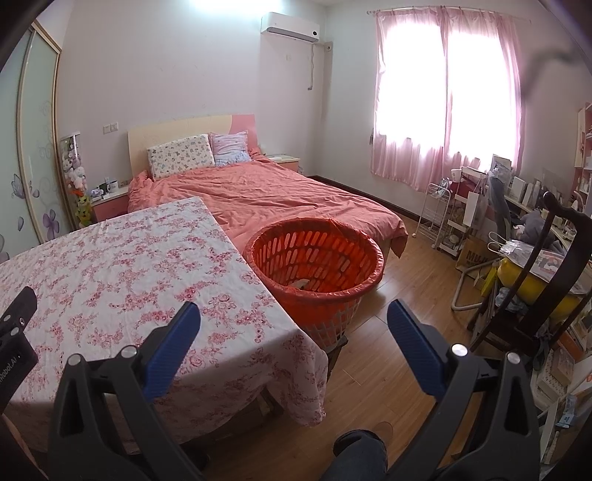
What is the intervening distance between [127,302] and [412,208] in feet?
9.051

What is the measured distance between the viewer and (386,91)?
210.9cm

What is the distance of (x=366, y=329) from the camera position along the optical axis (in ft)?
3.749

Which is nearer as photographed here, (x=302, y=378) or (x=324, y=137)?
(x=302, y=378)

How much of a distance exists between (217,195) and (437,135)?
7.172 ft

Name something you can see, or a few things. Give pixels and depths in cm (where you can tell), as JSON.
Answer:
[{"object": "dark wooden chair", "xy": [548, 281]}, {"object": "white rack", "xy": [437, 215], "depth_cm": 211.2}, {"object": "pale scrap", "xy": [300, 284]}, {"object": "orange slatted basket", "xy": [315, 255], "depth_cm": 62.2}, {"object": "coral cover", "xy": [281, 196], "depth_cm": 148.3}]

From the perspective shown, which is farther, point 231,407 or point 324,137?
point 324,137

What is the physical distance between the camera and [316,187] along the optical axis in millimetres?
1679

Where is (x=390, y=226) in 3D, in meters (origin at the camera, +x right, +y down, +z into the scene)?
(0.563, -0.091, 1.252)

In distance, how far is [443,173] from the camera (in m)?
1.878

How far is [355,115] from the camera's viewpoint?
264.6 cm

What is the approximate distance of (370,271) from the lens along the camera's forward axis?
0.476 meters

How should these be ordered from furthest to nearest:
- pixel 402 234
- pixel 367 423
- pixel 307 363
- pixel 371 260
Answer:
pixel 402 234
pixel 367 423
pixel 371 260
pixel 307 363

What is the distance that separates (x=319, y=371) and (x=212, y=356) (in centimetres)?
20.9

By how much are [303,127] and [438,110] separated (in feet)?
6.311

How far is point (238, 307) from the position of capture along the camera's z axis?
31.2 centimetres

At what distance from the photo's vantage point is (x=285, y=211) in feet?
4.174

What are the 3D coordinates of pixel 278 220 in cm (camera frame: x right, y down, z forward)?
(-7.8, -11.0, 116.3)
